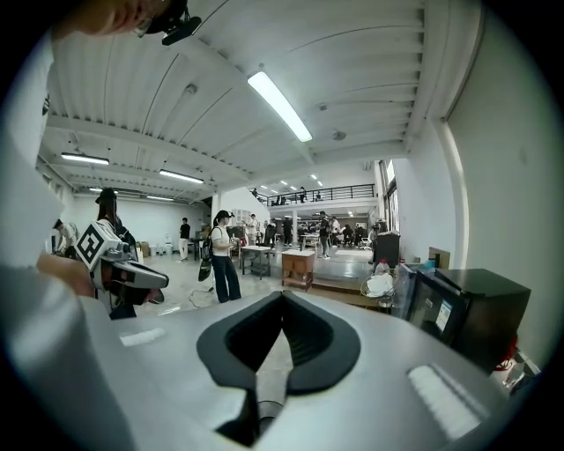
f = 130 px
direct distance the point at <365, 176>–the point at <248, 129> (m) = 6.1
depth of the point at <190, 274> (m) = 3.1
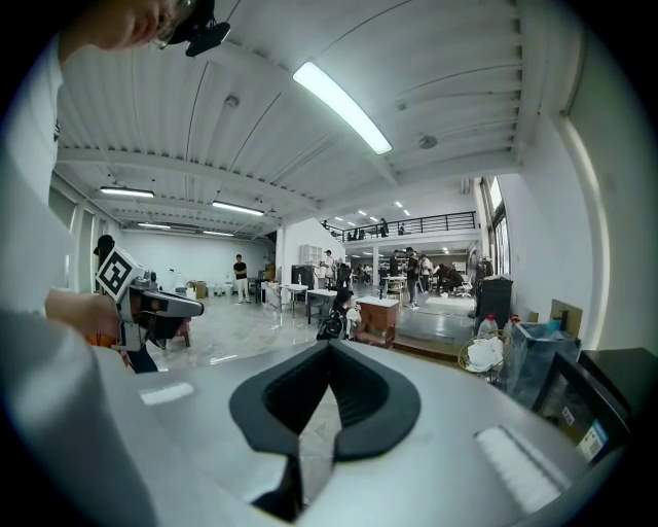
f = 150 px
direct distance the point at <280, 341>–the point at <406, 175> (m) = 3.5
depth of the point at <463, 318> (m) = 2.5
